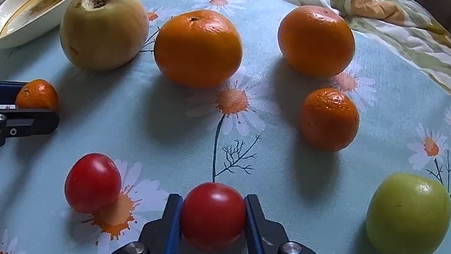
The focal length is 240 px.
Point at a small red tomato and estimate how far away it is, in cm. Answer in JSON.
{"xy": [213, 209], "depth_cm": 10.3}
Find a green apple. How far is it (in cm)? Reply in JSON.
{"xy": [408, 218], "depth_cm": 8.2}
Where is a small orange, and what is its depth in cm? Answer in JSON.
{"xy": [198, 50], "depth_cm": 13.1}
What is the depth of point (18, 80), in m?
0.183
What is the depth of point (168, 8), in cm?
21.9
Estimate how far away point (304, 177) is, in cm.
13.5
